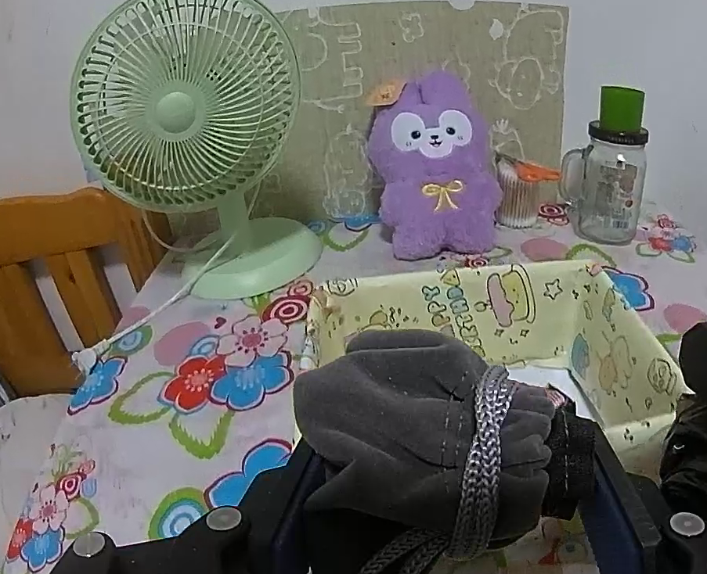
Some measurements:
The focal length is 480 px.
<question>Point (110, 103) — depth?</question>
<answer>It's about 36.8 centimetres away.</answer>
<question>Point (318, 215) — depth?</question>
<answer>It's about 66.8 centimetres away.</answer>
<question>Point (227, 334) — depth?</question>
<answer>It's about 46.1 centimetres away.</answer>
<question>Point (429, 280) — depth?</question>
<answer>It's about 31.3 centimetres away.</answer>
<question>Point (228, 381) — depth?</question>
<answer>It's about 40.1 centimetres away.</answer>
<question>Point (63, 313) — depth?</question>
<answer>It's about 74.2 centimetres away.</answer>
